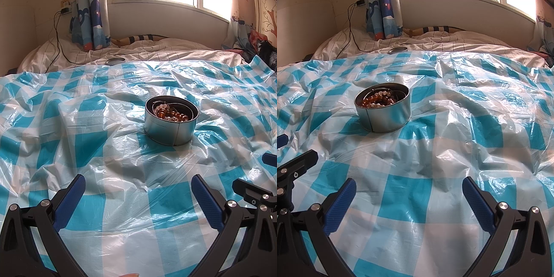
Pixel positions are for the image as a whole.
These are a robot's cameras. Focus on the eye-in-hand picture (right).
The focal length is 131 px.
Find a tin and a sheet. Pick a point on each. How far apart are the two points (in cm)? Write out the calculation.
Tin: pixel (385, 115), depth ≈ 19.7 cm
Sheet: pixel (451, 149), depth ≈ 16.7 cm
Offset across the image ≈ 10.6 cm
Depth offset = 19.7 - 16.7 = 3.0 cm
Distance = sqrt(offset across the image^2 + depth offset^2) = sqrt(10.6^2 + 3.0^2) = 11.0 cm
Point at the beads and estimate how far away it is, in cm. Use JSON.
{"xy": [379, 99], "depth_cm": 23.1}
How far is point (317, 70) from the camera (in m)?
0.430
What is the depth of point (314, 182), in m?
0.156
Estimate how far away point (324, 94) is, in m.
0.274
